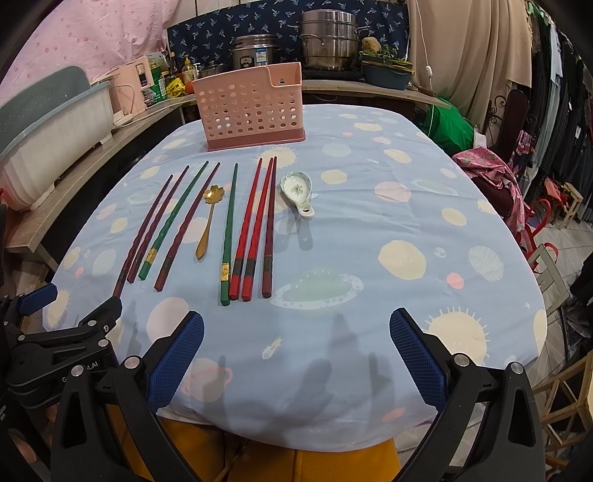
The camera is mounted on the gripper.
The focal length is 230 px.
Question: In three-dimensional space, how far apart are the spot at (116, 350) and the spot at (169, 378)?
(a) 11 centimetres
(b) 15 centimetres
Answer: (b)

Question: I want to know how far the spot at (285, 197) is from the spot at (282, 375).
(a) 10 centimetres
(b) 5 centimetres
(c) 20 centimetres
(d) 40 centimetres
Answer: (c)

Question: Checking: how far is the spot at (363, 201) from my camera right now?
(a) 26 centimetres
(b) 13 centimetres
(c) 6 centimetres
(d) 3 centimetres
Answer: (a)

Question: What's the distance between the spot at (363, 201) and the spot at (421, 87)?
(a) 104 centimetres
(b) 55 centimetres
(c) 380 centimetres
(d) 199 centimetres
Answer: (a)

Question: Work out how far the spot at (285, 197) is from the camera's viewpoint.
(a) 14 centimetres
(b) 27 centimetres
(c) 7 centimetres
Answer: (b)

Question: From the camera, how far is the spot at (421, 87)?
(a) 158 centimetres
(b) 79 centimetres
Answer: (b)

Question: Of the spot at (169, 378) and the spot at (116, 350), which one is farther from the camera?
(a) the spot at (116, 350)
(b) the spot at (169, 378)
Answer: (a)

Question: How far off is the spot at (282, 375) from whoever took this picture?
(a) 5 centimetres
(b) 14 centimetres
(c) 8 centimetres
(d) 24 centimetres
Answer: (b)

